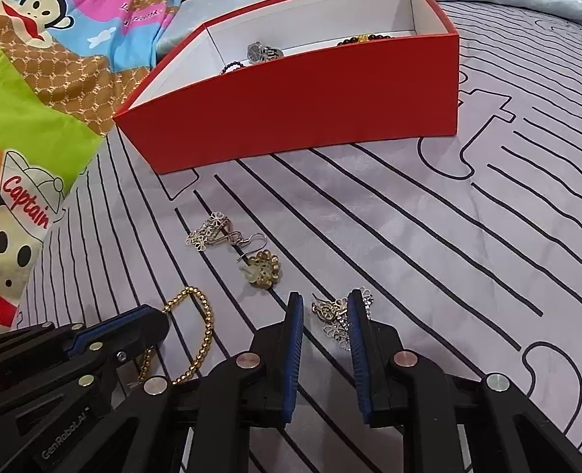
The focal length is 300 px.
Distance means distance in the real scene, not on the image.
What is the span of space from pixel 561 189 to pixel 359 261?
12.1cm

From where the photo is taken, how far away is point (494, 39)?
200 mm

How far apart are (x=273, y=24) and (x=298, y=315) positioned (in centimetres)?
30.1

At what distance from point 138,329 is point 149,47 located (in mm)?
512

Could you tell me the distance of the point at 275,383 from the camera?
0.074m

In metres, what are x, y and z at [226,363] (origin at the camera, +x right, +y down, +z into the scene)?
(-0.018, 0.035, 0.078)

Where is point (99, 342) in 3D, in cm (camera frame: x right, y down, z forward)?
(-9.2, 5.0, 11.7)

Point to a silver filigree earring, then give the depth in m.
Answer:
[334,317], 0.130 m

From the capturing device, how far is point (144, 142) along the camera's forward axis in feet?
0.667

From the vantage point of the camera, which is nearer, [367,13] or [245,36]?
[367,13]

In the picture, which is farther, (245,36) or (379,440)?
(245,36)

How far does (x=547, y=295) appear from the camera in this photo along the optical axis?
0.315ft

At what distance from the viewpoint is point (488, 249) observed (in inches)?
4.66

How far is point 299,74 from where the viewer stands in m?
0.141

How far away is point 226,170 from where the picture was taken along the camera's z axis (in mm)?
207

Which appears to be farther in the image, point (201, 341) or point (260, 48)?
point (260, 48)

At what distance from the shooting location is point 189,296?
162 millimetres

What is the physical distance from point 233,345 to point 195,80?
0.260m
